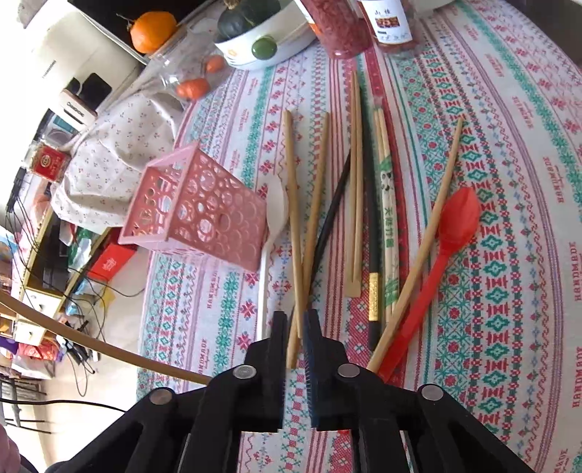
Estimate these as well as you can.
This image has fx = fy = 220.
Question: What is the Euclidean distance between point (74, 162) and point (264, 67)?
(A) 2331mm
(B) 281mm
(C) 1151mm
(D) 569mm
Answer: D

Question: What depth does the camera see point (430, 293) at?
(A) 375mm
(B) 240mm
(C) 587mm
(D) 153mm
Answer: D

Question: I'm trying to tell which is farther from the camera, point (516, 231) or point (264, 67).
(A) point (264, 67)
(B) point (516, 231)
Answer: A

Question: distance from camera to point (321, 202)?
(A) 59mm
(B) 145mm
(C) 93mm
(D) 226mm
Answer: D

